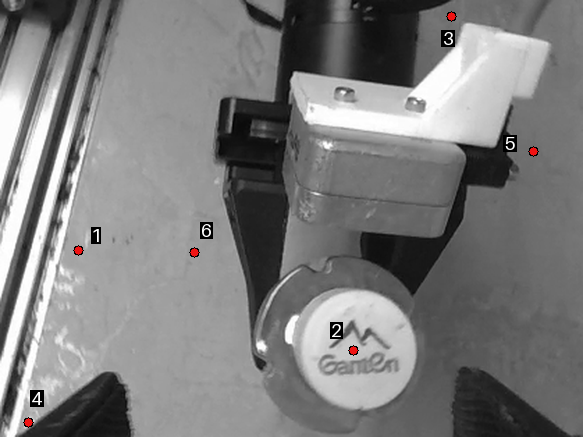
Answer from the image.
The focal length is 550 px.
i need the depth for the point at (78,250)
35.4 cm

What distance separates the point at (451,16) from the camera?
47.8 cm

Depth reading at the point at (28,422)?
32.3 cm

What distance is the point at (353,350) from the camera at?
14.3 cm

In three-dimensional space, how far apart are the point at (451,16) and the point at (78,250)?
36.5 cm

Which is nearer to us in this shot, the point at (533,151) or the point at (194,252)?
the point at (194,252)

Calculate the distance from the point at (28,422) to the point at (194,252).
14.3 cm

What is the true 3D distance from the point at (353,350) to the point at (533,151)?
38.1 cm

